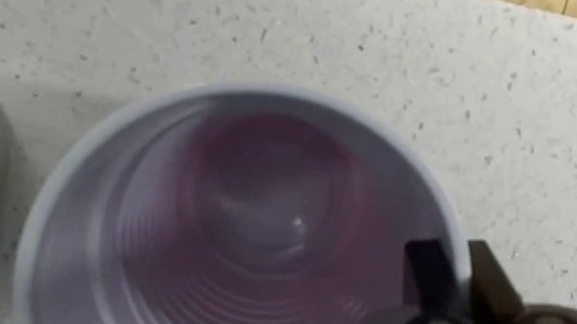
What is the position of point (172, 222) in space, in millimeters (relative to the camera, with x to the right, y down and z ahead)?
(-34, 18, 233)

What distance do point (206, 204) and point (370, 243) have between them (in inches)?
2.11

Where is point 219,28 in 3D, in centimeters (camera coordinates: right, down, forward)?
(-2.3, -4.4, 26.6)

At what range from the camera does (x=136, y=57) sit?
0.27m

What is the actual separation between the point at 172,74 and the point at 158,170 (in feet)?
0.20

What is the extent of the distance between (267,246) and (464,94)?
0.274 ft

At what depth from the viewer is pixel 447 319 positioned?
12.7 cm

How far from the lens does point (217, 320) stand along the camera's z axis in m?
0.24

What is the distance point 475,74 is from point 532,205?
4.9cm

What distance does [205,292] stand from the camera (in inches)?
9.43

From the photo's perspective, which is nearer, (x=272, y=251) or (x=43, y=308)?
(x=43, y=308)

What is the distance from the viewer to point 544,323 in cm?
12.5

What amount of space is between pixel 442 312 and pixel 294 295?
0.419 ft

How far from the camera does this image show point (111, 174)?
0.18 metres

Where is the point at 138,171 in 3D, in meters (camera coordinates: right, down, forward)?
(-0.038, 0.003, 0.202)

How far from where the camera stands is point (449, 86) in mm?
266

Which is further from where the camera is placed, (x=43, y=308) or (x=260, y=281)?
(x=260, y=281)

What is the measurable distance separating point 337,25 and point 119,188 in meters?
0.10

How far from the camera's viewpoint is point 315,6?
0.866 feet

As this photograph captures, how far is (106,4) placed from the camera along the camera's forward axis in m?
0.27
